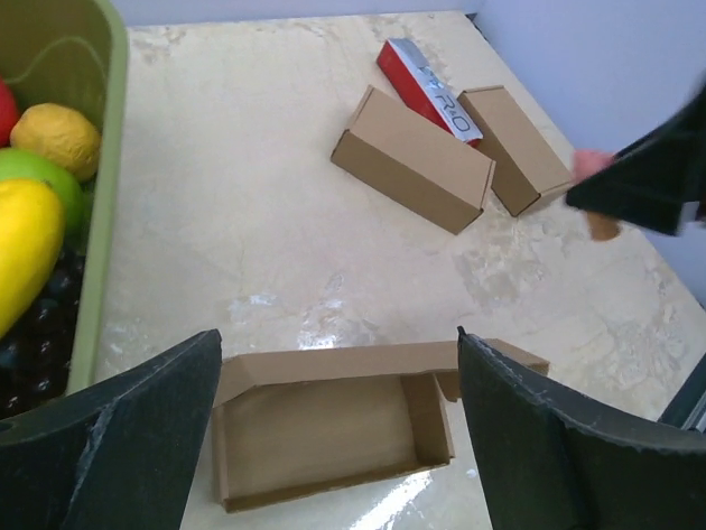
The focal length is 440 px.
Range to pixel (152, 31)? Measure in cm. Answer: 50.2 centimeters.
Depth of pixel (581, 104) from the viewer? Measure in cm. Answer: 74.8 centimeters.
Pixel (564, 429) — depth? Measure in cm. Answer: 7.2 centimeters.
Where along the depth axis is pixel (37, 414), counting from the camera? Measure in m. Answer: 0.081 meters.
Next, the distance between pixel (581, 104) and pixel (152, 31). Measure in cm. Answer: 67.4 centimeters.
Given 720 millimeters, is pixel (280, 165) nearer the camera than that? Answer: Yes.
